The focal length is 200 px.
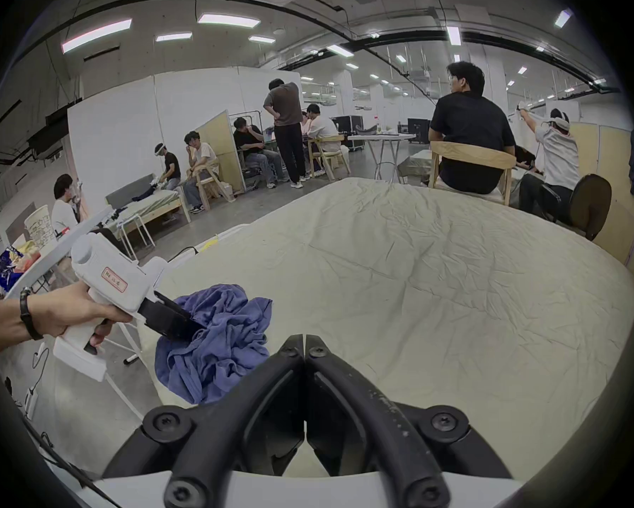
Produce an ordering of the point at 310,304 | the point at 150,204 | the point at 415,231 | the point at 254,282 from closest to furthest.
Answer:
1. the point at 310,304
2. the point at 254,282
3. the point at 415,231
4. the point at 150,204

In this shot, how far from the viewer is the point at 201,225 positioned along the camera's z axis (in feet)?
7.221

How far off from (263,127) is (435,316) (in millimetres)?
5064

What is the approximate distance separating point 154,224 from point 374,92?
320.00 inches

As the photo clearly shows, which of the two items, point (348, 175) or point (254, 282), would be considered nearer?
point (254, 282)

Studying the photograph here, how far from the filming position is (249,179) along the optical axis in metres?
3.243

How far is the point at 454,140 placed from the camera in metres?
0.810

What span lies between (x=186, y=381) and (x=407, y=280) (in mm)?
420

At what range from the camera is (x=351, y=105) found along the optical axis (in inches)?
243.33

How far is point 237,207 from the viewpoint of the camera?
99.92 inches

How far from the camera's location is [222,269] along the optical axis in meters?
0.489

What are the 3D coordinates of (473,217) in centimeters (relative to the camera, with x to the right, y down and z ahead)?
(55.0, -12.5, 56.2)

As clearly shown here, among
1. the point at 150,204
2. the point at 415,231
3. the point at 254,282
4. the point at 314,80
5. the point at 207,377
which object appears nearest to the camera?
the point at 207,377

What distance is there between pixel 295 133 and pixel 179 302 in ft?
8.985

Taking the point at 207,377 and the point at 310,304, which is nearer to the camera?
the point at 207,377

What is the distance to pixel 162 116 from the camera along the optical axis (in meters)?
2.633

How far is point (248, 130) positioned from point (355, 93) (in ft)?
19.498

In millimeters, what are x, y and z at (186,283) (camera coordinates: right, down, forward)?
(-341, 79, 452)

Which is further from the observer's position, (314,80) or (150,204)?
(314,80)

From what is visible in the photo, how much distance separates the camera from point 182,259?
32.91 inches

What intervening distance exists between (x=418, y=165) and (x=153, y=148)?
4561mm

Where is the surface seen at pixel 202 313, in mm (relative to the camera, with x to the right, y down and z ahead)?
(-197, 105, 302)

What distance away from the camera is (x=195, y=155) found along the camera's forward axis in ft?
7.789
